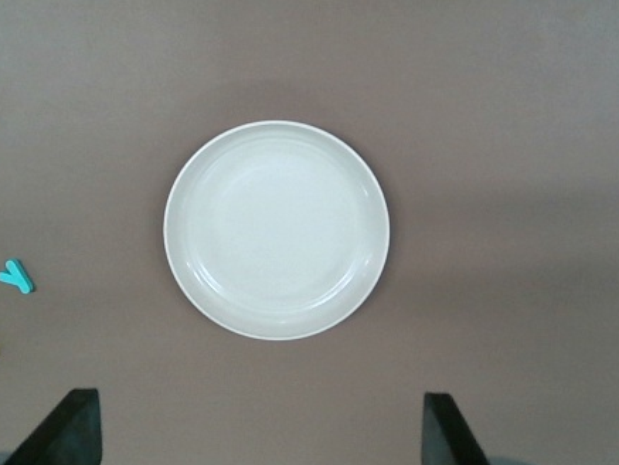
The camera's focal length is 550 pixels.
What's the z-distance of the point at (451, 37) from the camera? approx. 46.8 cm
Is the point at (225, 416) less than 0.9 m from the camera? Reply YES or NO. YES
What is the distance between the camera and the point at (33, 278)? approx. 51.7 cm
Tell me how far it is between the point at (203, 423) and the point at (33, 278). approx. 21.6 cm
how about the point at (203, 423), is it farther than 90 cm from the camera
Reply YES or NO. NO
